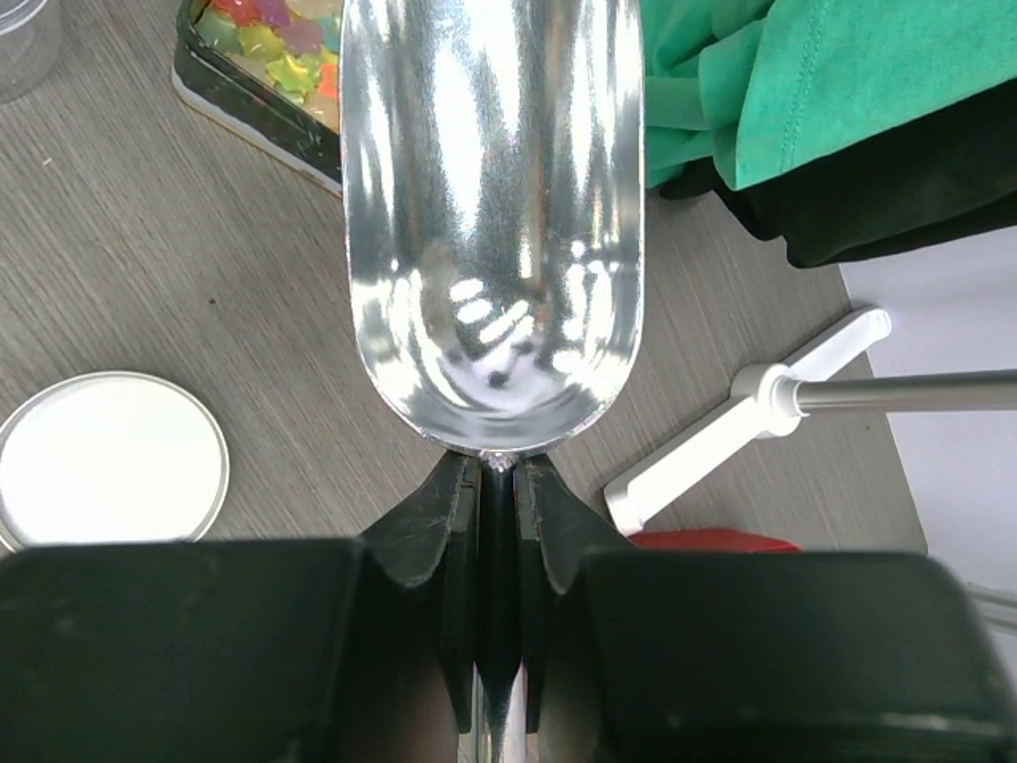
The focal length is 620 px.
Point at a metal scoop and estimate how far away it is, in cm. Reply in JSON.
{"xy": [493, 112], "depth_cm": 10.9}
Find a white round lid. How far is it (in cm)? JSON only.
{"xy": [115, 457], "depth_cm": 25.7}
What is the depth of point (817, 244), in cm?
25.7
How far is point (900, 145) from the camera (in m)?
0.219
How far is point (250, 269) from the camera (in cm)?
29.1
